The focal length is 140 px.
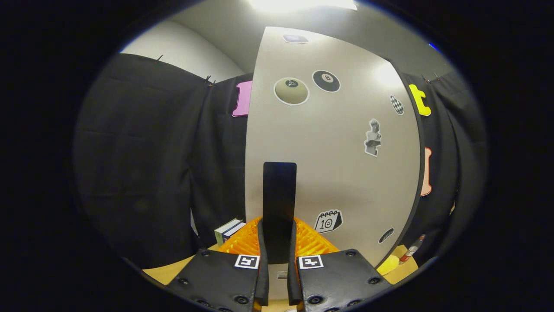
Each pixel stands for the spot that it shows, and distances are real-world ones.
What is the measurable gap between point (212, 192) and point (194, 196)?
6.34 inches

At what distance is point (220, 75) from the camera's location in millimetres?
1463

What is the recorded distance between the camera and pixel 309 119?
18.8 cm

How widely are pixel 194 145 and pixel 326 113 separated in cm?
99.1

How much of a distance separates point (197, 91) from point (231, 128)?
61.5 centimetres

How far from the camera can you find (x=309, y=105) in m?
0.19

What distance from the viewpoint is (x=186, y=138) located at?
85.7cm

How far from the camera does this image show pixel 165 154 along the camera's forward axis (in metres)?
0.72

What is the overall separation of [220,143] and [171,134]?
0.40 meters

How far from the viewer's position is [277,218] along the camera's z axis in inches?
5.41

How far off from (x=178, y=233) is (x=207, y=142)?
0.77m

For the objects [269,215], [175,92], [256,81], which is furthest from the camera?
[175,92]

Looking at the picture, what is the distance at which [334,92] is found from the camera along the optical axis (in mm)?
195

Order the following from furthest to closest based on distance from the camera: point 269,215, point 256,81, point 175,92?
point 175,92, point 256,81, point 269,215

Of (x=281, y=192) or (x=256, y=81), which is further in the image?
(x=256, y=81)

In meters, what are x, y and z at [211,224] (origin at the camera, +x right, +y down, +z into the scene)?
(-0.465, 0.486, 0.796)

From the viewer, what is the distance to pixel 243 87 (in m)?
0.85

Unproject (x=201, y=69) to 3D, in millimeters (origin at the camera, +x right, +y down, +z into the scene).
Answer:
(-955, -1265, 1148)

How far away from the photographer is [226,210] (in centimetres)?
79.6

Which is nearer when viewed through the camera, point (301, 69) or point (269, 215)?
point (269, 215)

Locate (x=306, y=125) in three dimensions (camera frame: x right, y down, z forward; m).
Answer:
(0.035, -0.057, 0.187)

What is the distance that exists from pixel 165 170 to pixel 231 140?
514mm

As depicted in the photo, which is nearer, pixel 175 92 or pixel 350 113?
pixel 350 113
